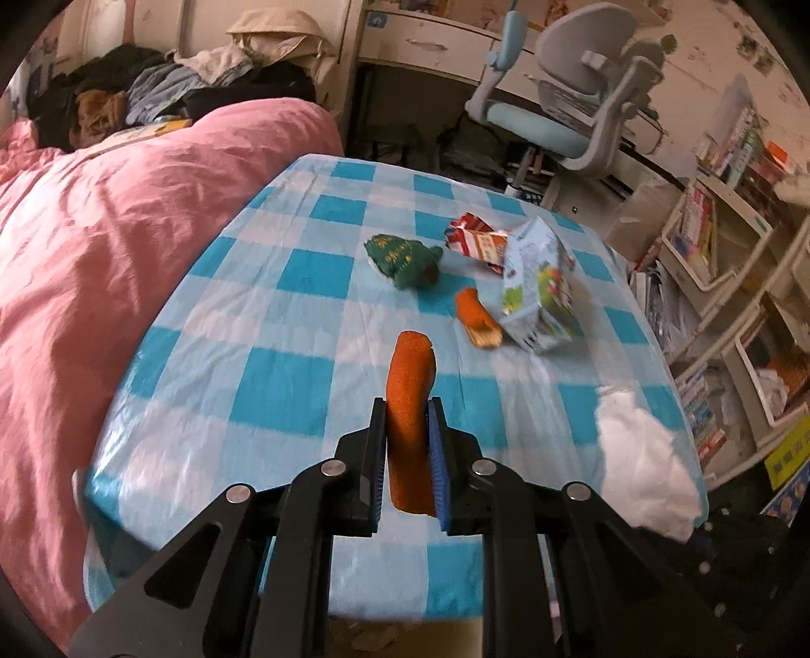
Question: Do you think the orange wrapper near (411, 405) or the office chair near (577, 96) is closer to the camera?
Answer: the orange wrapper

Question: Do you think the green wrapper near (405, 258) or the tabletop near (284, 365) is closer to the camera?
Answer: the tabletop

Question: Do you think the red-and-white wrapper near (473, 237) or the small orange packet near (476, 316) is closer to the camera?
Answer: the small orange packet

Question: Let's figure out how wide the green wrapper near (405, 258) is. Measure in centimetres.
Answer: approx. 6 cm

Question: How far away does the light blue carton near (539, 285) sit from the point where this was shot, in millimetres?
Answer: approx. 214 mm

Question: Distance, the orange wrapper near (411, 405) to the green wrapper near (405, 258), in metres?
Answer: approx. 0.15 m

